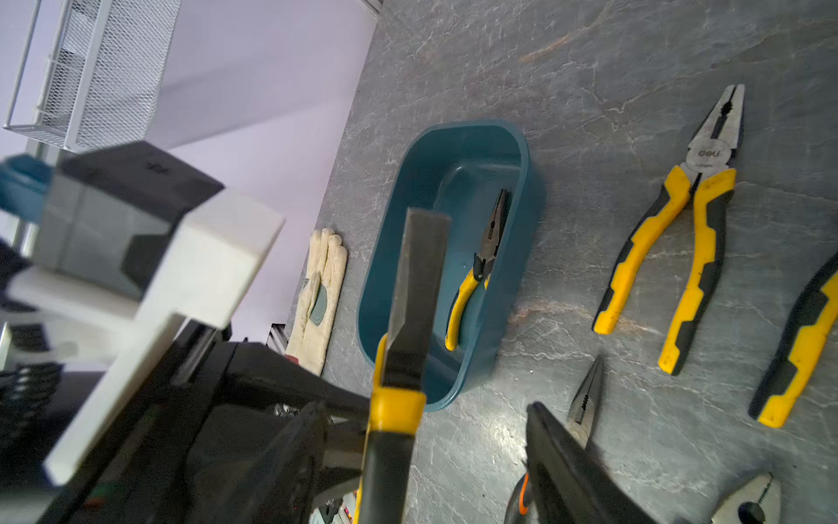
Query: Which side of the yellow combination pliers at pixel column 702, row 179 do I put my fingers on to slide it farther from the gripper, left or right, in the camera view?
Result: left
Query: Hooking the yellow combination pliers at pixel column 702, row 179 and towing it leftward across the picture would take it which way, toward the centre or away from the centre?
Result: toward the centre
